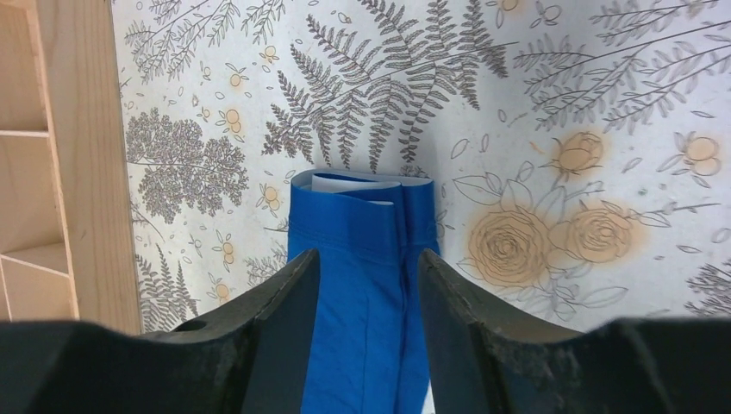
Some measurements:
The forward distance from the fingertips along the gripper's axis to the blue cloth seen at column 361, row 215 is 0.039 m.
